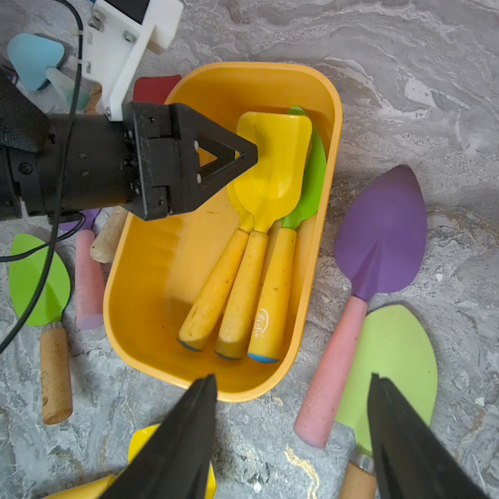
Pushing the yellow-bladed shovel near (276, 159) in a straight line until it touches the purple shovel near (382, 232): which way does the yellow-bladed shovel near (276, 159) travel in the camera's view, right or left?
right
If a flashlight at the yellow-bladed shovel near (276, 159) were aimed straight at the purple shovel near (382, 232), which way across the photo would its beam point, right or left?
right
